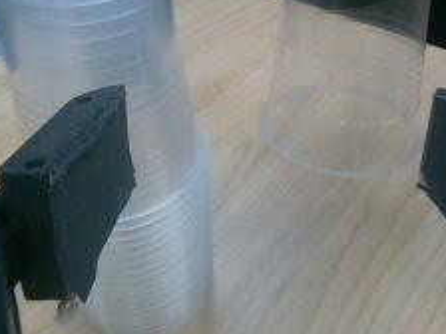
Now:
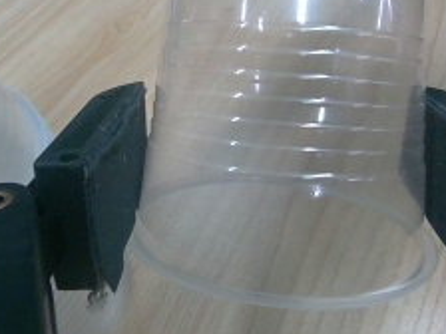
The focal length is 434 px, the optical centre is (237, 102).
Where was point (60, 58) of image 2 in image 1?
hidden
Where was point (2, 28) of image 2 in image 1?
hidden
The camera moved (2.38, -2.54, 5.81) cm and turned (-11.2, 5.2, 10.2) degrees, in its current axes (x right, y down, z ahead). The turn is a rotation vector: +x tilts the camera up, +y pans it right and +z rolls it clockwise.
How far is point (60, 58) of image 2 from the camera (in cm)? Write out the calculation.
In image 1: hidden, so can't triangulate
Estimated depth ≈ 27.8 cm
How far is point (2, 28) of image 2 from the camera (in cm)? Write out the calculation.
In image 1: hidden, so can't triangulate
Estimated depth ≈ 30.3 cm
